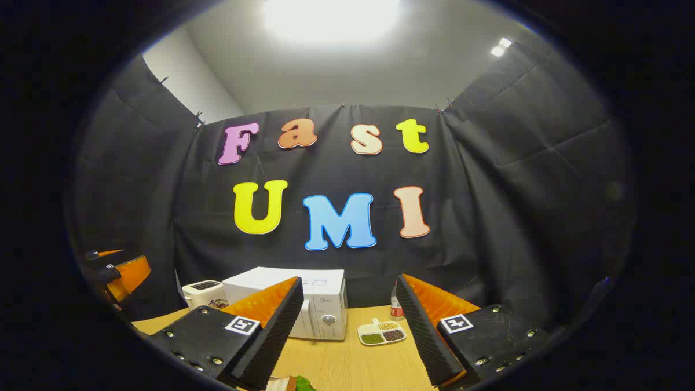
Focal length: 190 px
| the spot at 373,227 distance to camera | 89.6 cm |
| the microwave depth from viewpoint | 45.4 cm |
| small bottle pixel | 394,305 |
